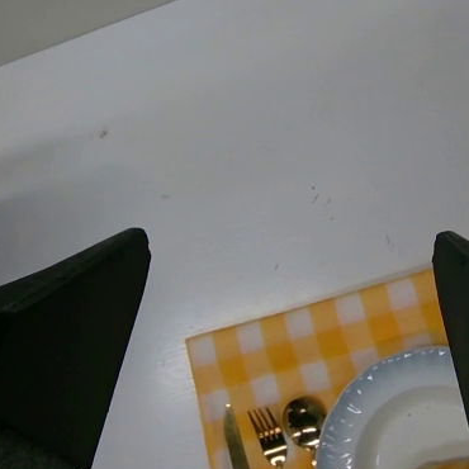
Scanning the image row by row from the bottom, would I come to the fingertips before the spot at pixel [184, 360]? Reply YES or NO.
NO.
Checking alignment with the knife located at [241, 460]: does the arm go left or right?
Left.
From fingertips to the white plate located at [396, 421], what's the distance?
That's about 35.8 cm.
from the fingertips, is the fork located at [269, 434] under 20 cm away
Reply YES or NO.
NO
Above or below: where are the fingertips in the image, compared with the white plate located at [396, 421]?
The fingertips appear above the white plate located at [396, 421] in the image.
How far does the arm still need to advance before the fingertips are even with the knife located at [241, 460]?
Around 1.3 cm to go.
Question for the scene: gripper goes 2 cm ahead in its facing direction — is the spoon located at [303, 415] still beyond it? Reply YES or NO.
YES
